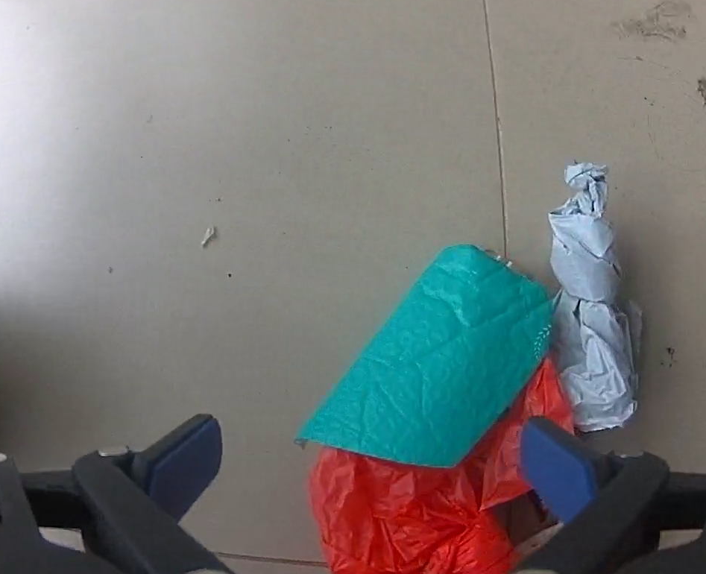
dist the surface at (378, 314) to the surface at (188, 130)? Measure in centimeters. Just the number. 16.6
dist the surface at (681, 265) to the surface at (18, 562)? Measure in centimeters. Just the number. 32.6
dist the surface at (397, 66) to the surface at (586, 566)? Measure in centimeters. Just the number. 31.7
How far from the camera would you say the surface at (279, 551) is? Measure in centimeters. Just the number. 26.9
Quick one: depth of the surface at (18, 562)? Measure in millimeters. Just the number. 54
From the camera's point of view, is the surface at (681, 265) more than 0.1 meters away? Yes
